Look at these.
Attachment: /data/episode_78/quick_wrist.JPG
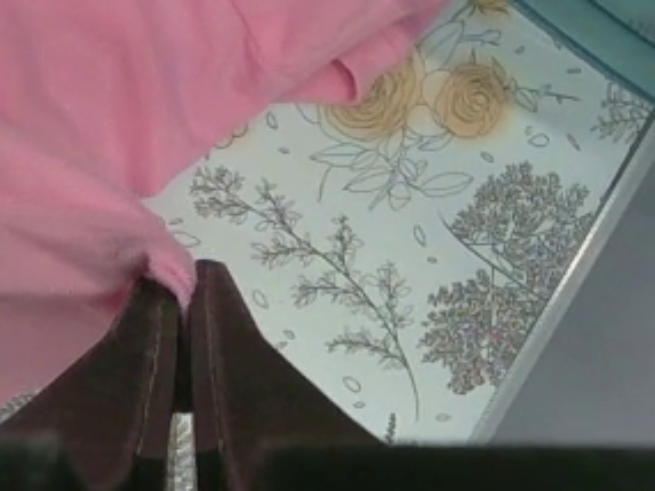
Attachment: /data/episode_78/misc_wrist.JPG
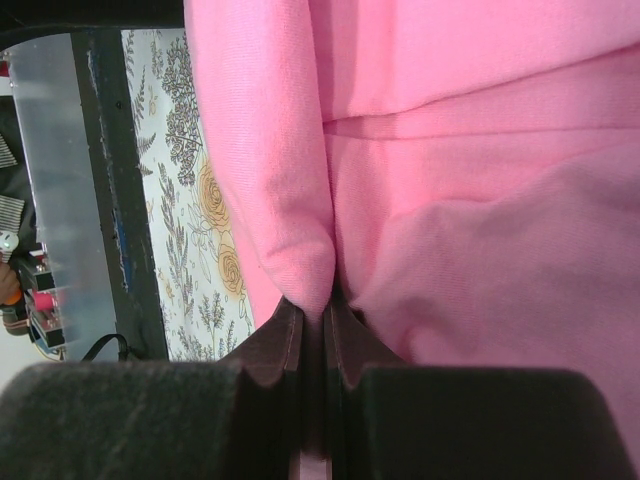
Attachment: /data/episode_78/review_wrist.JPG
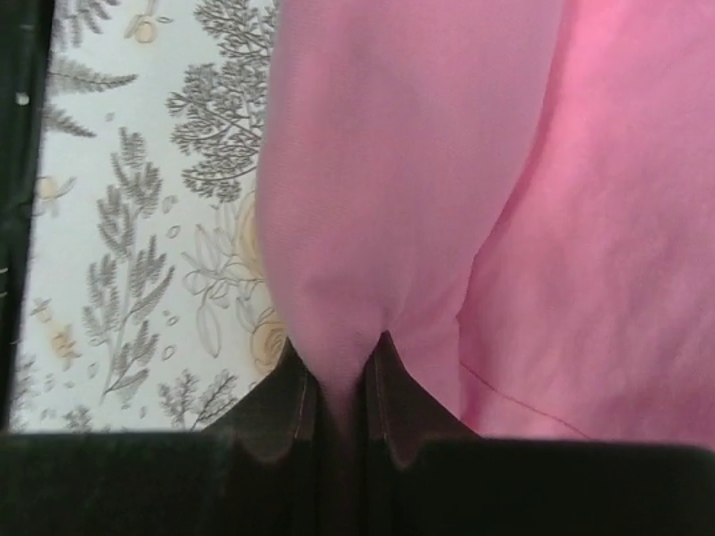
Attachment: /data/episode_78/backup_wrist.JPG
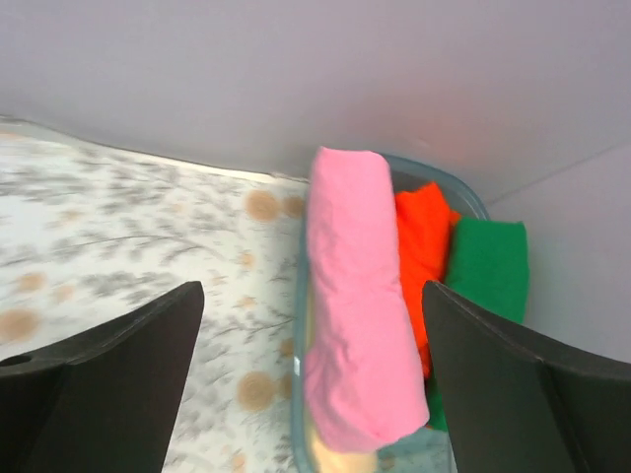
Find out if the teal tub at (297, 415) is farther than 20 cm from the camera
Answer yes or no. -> yes
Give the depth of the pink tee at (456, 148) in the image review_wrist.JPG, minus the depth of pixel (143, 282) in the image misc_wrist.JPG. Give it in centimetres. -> -19.9
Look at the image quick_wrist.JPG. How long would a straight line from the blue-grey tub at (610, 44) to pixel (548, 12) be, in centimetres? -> 2.3
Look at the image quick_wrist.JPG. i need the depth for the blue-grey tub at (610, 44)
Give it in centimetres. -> 24.0
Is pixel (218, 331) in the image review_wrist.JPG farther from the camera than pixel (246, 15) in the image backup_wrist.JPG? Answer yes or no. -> no
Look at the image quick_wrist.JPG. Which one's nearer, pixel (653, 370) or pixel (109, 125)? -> pixel (109, 125)
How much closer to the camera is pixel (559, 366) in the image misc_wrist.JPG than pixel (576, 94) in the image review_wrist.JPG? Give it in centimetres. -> 6.2
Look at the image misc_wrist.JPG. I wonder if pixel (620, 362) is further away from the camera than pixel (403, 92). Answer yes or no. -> no
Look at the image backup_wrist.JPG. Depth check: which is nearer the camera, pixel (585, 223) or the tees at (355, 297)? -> tees at (355, 297)
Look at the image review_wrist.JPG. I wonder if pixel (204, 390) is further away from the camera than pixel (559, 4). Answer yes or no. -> yes
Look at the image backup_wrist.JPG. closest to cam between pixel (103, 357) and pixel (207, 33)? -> pixel (103, 357)
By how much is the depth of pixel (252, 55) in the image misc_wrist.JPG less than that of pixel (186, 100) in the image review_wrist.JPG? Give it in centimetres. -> 7.7
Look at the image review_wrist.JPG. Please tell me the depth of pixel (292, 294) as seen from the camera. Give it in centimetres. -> 10.3
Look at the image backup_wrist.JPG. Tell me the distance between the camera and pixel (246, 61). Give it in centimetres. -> 30.0
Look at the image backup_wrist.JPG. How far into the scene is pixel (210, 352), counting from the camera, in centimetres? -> 38.9
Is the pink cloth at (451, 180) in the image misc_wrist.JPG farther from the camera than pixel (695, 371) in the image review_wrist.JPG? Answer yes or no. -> no
